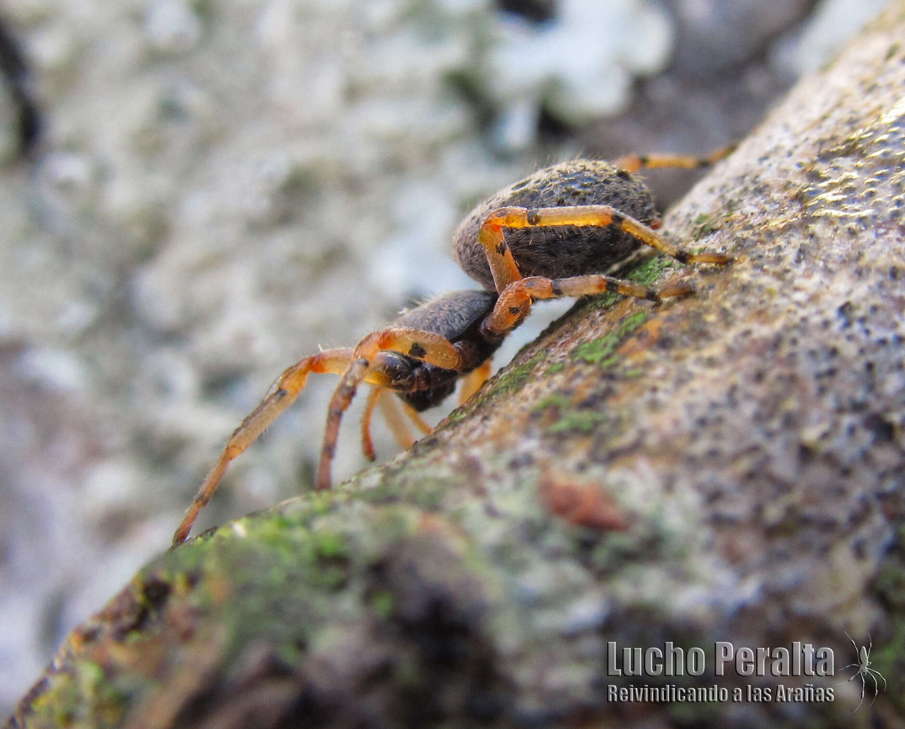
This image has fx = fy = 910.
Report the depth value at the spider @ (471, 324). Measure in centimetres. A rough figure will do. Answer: Maybe 2 cm.
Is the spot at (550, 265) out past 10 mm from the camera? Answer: yes
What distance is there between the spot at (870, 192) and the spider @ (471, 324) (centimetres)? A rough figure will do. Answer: Around 1 cm, point to point.
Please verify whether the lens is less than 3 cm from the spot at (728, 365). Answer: yes
